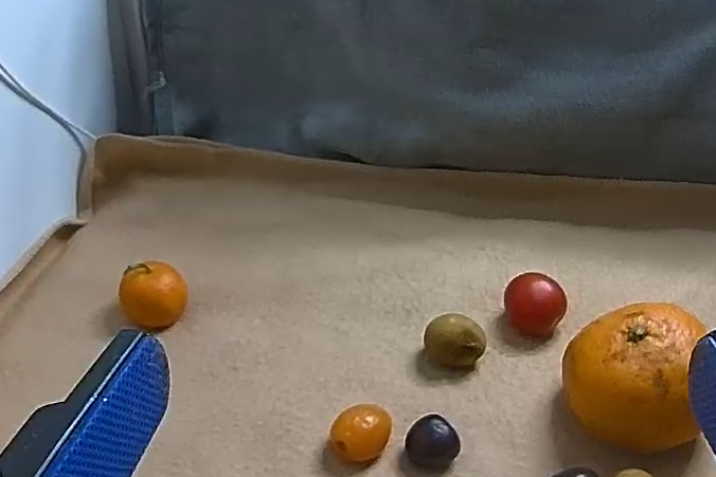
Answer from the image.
Considering only the image's vertical axis, the way the small red tomato @ column 535, row 303 lies from the tiny oval kumquat is up.
camera-frame move from the small orange tangerine @ column 154, row 295 to the small red tomato @ column 535, row 303: 19.6 cm to the right, 0.3 cm down and 1.3 cm forward
To reach the dark purple grape, the small orange tangerine would have to move horizontally in the image, toward the right.
Seen from the camera, the offset of the dark purple grape @ column 432, row 443 from the tiny oval kumquat @ column 360, row 435 is 3.0 cm to the right, 0.4 cm down and 0.1 cm forward.
